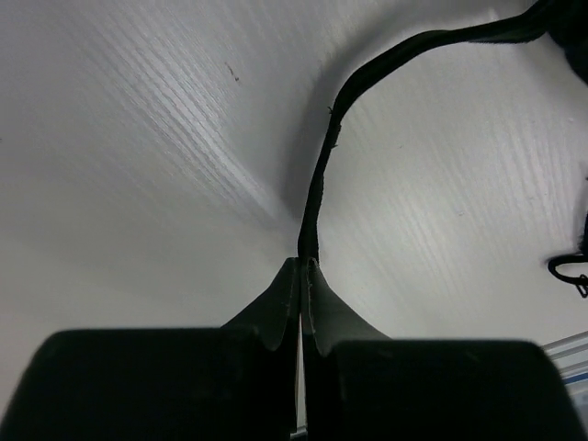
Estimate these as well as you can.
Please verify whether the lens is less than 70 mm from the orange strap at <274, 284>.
I don't see any orange strap in this image.
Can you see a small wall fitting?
No.
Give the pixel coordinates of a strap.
<318, 184>
